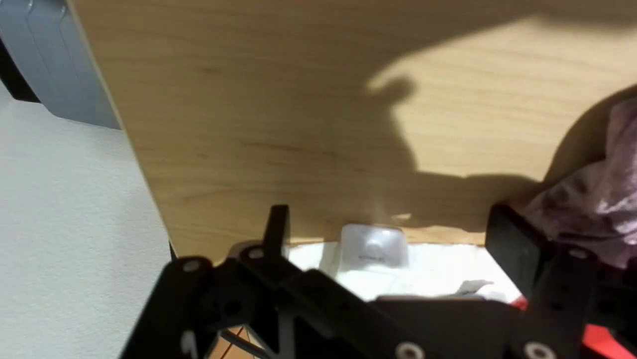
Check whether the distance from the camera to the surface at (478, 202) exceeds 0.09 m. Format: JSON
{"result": true}

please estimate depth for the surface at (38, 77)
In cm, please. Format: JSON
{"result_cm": 82.0}

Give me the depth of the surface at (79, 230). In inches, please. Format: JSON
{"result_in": 32.9}

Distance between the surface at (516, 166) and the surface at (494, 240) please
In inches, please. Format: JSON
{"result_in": 1.4}

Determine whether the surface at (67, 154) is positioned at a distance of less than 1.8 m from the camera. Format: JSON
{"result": true}

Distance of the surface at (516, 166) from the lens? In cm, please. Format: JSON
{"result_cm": 13.4}

